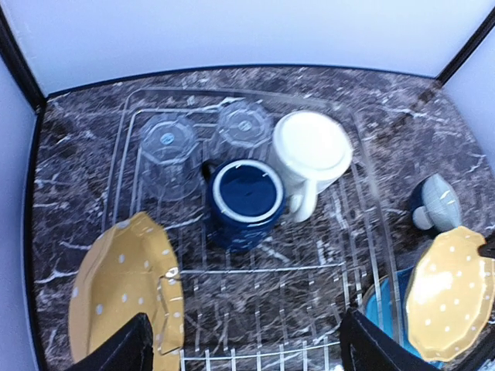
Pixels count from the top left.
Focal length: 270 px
<question>Range to the blue plate located at (x=403, y=274) in centimetres? A rough figure will do. Use a full sentence.</question>
<answer>The z-distance from the camera to the blue plate located at (x=403, y=274) is 35 cm.</answer>
<question>Would the hand remain short of the yellow dotted plate located at (x=451, y=290) following a 20 cm forward move along its axis?</question>
<answer>nope</answer>
<question>Where does the yellow dotted plate located at (x=451, y=290) sit laterally compared with the fingertips in centimetres? A rough figure will do. Use a full sentence.</question>
<answer>Centering the tool tip on the yellow dotted plate located at (x=451, y=290) calls for a sideways translation of 30 cm to the right.</answer>
<question>how far till the fingertips are even with the dish rack located at (x=265, y=307)
Give it in centimetres. A rough figure will do. Use a full sentence.</question>
<answer>Moving straight along its axis, the tool tip reaches the level of the dish rack located at (x=265, y=307) after 17 cm.</answer>
<question>Sideways, where's the blue plate located at (x=403, y=274) compared to the fingertips in centimetres? A rough figure will do. Use a full sentence.</question>
<answer>To be in line with the blue plate located at (x=403, y=274), the fingertips should slide 25 cm to the right.</answer>
